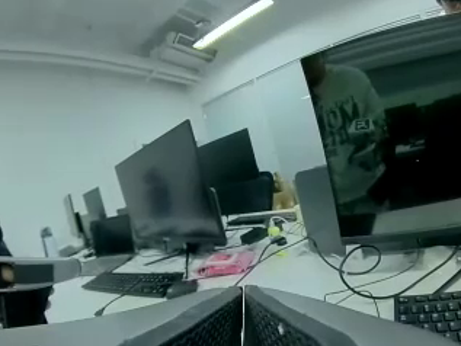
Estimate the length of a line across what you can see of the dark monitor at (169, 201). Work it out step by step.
Physical size ≈ 35.8 cm
Endpoints: (152, 142), (182, 243)
Apparent size = √((182 − 152)² + (243 − 142)²) = 105 px
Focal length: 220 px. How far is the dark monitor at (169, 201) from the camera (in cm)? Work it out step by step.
Depth = focal length × physical size ÷ apparent size = 220 × 35.8 ÷ 105 = 75.0 cm
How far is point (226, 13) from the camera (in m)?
3.040
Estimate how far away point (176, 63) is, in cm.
327.6
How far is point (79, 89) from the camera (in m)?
2.439
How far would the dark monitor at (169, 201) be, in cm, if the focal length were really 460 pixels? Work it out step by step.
Depth = focal length × physical size ÷ apparent size = 460 × 35.8 ÷ 105 = 156.8 cm
